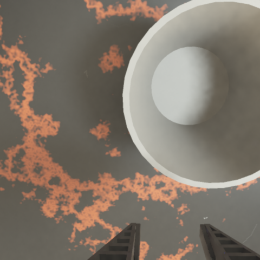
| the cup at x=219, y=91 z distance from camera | 19.2 cm |
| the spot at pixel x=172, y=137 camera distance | 17.0 cm |
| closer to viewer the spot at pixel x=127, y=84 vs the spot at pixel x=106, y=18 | the spot at pixel x=127, y=84 |
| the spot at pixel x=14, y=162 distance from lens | 21.6 cm |
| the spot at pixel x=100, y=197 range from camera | 22.1 cm |
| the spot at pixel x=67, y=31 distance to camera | 19.0 cm |
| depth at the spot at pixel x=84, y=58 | 19.4 cm |
